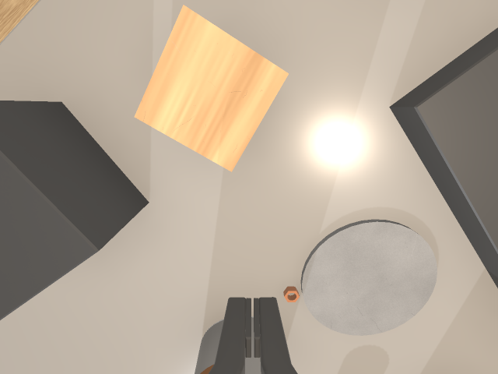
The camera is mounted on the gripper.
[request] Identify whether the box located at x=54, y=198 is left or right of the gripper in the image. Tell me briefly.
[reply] Left for the box located at x=54, y=198.
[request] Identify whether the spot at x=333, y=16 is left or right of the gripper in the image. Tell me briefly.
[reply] Right for the spot at x=333, y=16.
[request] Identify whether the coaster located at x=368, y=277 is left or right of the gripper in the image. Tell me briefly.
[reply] Right for the coaster.
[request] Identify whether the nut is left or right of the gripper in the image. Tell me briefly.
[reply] Right for the nut.
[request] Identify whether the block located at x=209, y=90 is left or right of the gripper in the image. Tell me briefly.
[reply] Left for the block located at x=209, y=90.
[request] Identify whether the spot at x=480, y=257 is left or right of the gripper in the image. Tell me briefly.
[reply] Right for the spot at x=480, y=257.
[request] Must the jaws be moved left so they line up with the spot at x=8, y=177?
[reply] Yes.
